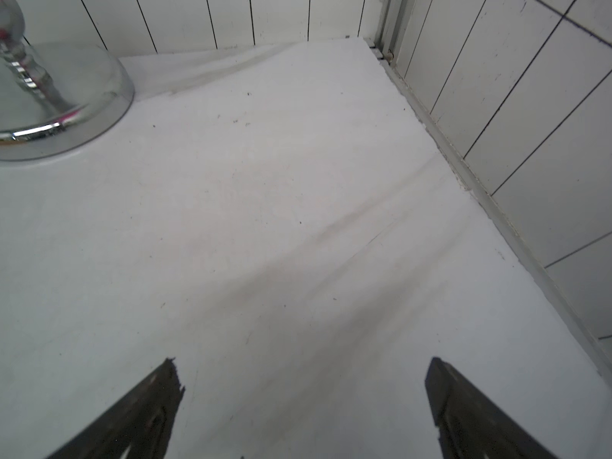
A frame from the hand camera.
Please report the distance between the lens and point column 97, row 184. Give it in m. 0.213 m.
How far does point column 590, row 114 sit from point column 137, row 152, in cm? 37.4 cm.
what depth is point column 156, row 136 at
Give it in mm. 245 mm.
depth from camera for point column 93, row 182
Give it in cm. 21.4 cm.
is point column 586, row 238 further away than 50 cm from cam No.
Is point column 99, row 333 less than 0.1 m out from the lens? No.
